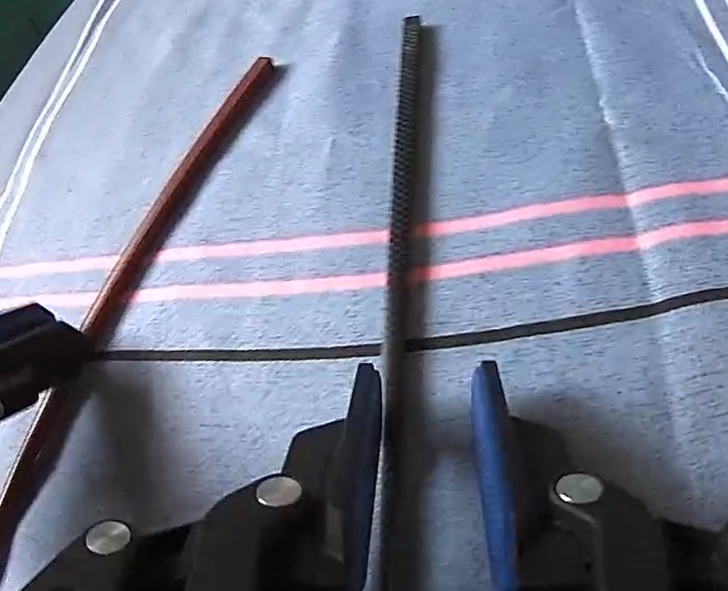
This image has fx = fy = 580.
Q: Is the spot at (500, 501) nearer than 0.1 m to the camera or not? Return JSON.
A: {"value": true}
Q: Tell me: the spot at (71, 93) or the spot at (616, 204), which is nearer the camera? Return JSON.
A: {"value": "spot at (616, 204)"}
Q: Let me check the distance from the spot at (500, 501) to the spot at (232, 557). Report lengths in m. Round it. Return JSON.
A: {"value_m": 0.04}
Q: Under 0.2 m from the camera, the spot at (537, 448)? Return JSON.
A: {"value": true}
Q: Judging by depth only, is the spot at (91, 160) nearer to the viewer than the spot at (232, 557)? Return JSON.
A: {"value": false}
Q: For the log: distance between the spot at (537, 448) and the spot at (71, 93) (m)? Round it. Return JSON.
A: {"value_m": 0.28}
